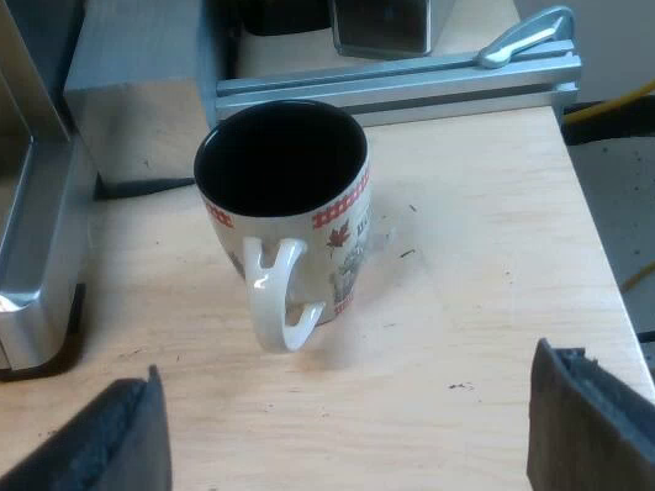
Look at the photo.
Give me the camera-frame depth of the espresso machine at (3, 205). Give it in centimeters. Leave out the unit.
43.8

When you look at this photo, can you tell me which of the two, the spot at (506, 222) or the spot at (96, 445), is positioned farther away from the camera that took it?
spot at (506, 222)

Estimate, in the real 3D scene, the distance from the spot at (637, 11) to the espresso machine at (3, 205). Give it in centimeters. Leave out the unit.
125.4

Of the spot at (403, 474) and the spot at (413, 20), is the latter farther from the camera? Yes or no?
Yes.

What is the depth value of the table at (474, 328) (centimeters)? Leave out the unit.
40.8

